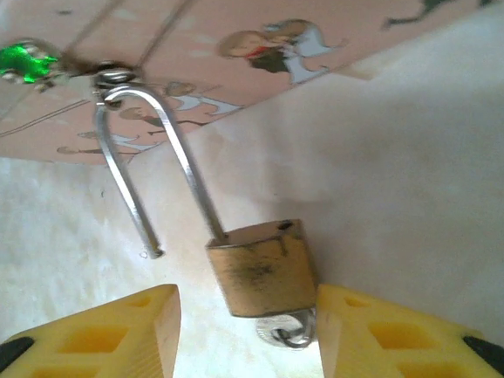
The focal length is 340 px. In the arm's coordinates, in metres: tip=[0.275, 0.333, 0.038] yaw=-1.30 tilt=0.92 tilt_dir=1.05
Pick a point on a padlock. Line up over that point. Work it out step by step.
Padlock: at (264, 266)
Spot straight below the gripper: (269, 296)
Error right in the image ≈ 0.000 m
Error up in the image ≈ 0.009 m
Image right, in the arm's axes = (cos(yaw), sin(yaw)) = (cos(-1.30), sin(-1.30)) = (0.267, -0.964)
Image up, in the arm's axes = (-sin(yaw), cos(yaw)) = (0.964, 0.267)
Move = error right × image right + error up × image up = 0.000 × (0.267, -0.964) + 0.009 × (0.964, 0.267) = (0.009, 0.002) m
New position = tip + move = (0.275, 0.333) + (0.009, 0.002) = (0.284, 0.335) m
Distance to move = √(0.009² + 0.002²) = 0.009 m
Lined up before the move (within 0.02 m)? 0.009 < 0.02, so yes
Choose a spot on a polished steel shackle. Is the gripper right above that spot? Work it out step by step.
Polished steel shackle: at (189, 173)
Spot straight below the gripper: (269, 296)
Error right in the image ≈ -0.015 m
Error up in the image ≈ 0.036 m
Image right, in the arm's axes = (cos(yaw), sin(yaw)) = (cos(-1.30), sin(-1.30)) = (0.267, -0.964)
Image up, in the arm's axes = (-sin(yaw), cos(yaw)) = (0.964, 0.267)
Move = error right × image right + error up × image up = -0.015 × (0.267, -0.964) + 0.036 × (0.964, 0.267) = (0.031, 0.024) m
New position = tip + move = (0.275, 0.333) + (0.031, 0.024) = (0.306, 0.357) m
Distance to move = √(0.031² + 0.024²) = 0.039 m
Lined up (within 0.02 m)? 0.039 ≥ 0.02, so no
